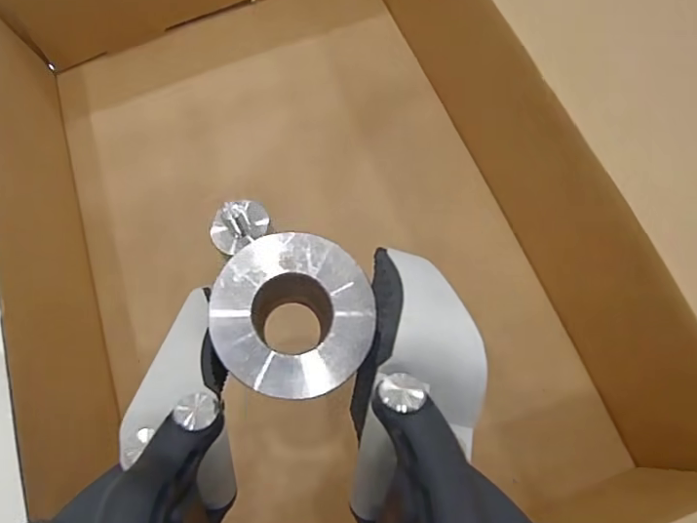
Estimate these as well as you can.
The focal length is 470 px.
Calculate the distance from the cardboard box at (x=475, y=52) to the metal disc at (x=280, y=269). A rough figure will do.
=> 156mm.
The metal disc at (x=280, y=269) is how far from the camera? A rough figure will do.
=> 110mm.
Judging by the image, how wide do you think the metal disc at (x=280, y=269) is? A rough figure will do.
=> 38mm.
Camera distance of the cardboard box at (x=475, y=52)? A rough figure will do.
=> 201mm.
